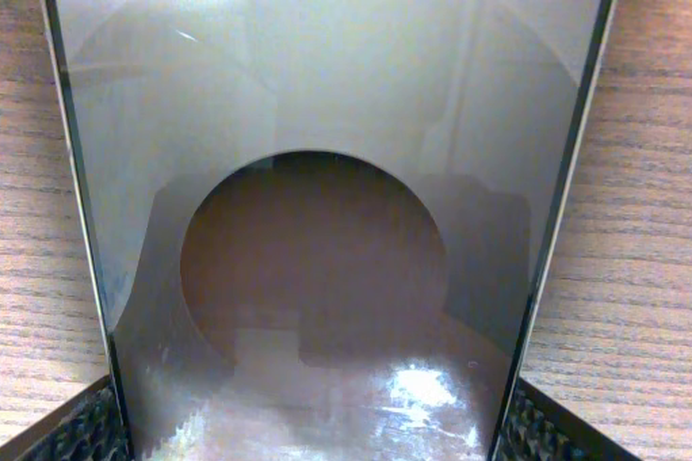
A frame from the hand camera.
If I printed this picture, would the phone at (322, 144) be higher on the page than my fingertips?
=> Yes.
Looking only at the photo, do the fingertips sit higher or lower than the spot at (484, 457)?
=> Higher.
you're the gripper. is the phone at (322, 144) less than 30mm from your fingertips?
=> No.
